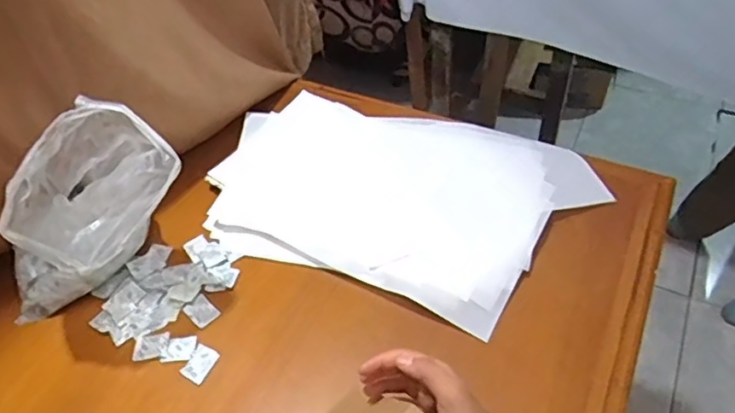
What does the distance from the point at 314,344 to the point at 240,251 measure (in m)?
0.163

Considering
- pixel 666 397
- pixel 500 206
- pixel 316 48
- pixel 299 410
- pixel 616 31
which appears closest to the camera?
pixel 299 410

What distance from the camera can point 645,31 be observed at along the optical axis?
0.963 m

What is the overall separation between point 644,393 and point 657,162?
0.860 metres

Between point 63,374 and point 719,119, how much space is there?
1.715 m

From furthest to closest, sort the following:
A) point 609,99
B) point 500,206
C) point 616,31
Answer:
point 609,99 > point 616,31 > point 500,206

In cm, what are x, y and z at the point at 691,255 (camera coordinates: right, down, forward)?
(83.2, 12.6, 155.1)

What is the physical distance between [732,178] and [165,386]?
1305 mm

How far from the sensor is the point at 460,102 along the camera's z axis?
1823 mm

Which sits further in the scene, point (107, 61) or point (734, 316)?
point (734, 316)

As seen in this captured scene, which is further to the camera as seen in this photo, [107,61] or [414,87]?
[414,87]

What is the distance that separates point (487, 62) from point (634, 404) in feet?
3.061

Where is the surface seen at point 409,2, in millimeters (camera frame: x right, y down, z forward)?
(76, -367, 1086)

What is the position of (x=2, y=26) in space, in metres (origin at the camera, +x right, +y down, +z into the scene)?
(-0.351, -0.173, 0.582)

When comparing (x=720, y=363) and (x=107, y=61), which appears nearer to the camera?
(x=107, y=61)

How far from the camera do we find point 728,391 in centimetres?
133.1

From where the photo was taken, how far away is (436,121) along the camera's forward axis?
34.21 inches

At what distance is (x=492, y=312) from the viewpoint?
68.0 centimetres

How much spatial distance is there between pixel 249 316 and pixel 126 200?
0.643ft

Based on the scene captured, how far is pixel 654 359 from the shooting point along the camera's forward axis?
1379mm

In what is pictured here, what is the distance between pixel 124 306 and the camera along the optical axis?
72.0 cm

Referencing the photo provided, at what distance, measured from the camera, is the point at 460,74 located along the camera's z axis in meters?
1.734

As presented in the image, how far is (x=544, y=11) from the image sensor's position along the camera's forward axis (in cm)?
106.9
